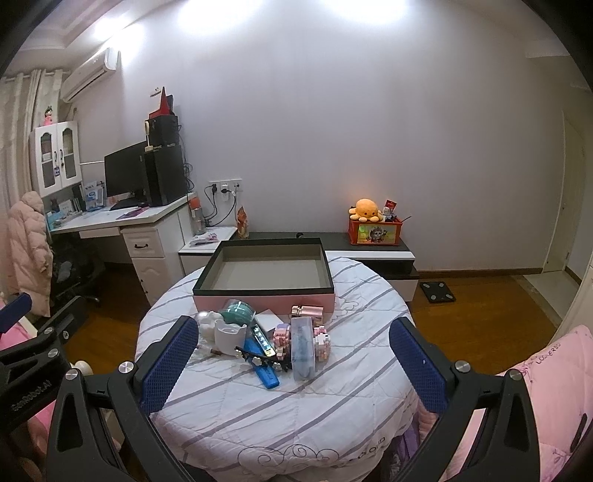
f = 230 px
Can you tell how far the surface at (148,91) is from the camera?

Approx. 115.4 cm

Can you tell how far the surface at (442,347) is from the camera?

Approx. 106.0 cm

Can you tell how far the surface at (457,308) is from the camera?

Approx. 133.2 cm

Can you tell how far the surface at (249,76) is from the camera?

Approx. 113.6 cm

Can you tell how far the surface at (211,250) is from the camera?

Approx. 131.8 cm

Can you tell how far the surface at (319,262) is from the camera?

Approx. 60.3 cm

